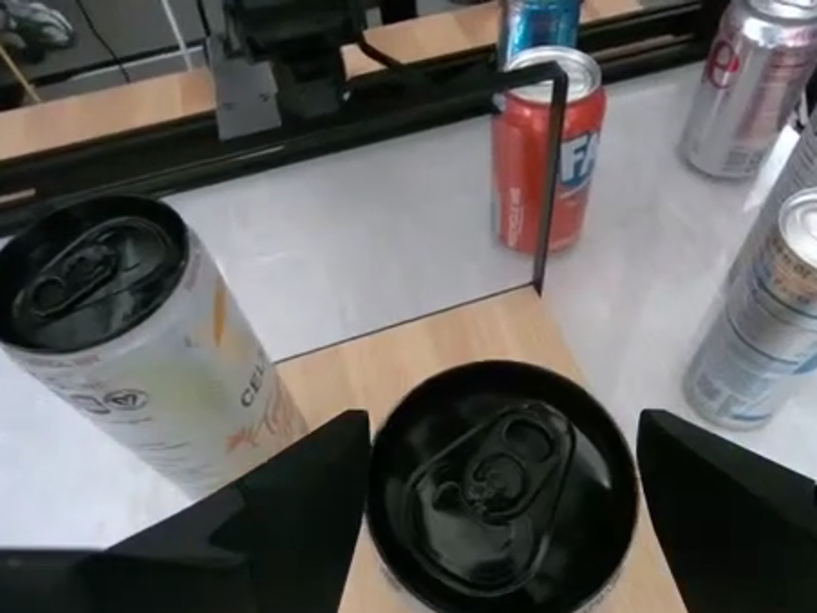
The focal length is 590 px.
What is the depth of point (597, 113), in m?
0.329
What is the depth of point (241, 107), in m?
0.496
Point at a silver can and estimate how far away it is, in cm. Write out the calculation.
Pixel: (772, 38)
Opposite edges: (705, 65), (797, 97)
Size in pixels = √((797 − 705)² + (97 − 65)²) = 97 px
True size ≈ 6.4 cm
Depth = focal length × true size / size in pixels = 590 × 6.4 / 97 = 38.9 cm
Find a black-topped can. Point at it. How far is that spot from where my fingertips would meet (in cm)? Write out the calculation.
Where the fingertips would meet: at (500, 434), depth ≈ 11.0 cm
Black-topped can: at (503, 481), depth ≈ 11.5 cm
Forward = object depth − fingertip depth = 11.5 − 11.0 = 0.5 cm
Right of the fingertips ≈ 0.1 cm
Down from the fingertips ≈ 1.0 cm
Straight-line distance = √(forward² + right² + down²) = √(0.5² + 0.1² + 1.0²) = 1.1 cm
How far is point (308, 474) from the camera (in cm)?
7.7
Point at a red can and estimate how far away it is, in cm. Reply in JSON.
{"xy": [523, 120], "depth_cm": 32.5}
